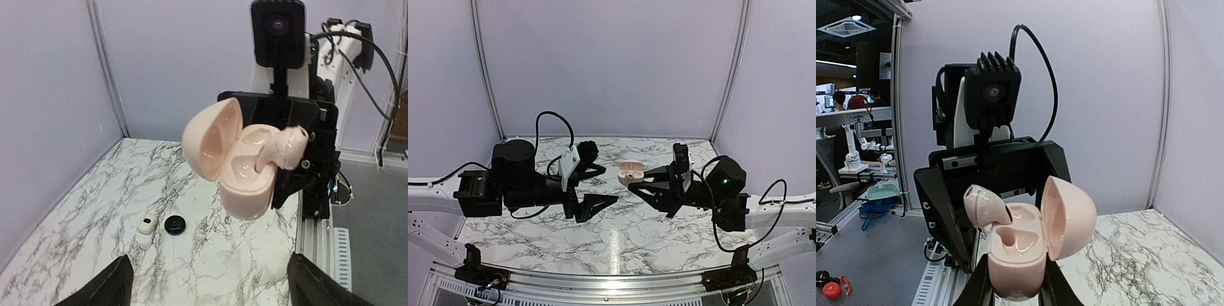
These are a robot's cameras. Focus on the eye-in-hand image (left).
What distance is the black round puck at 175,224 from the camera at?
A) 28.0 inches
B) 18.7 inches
B
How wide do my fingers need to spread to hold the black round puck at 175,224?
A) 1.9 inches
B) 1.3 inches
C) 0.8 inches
A
